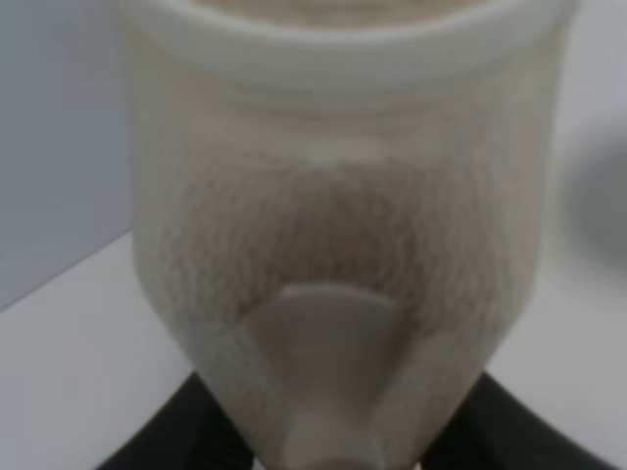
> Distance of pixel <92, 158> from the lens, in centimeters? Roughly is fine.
~32 centimeters
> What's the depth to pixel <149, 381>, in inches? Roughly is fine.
~12 inches
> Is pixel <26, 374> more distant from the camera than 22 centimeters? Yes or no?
yes
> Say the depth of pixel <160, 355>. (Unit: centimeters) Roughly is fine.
~31 centimeters
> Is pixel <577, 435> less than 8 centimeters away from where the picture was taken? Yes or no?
no
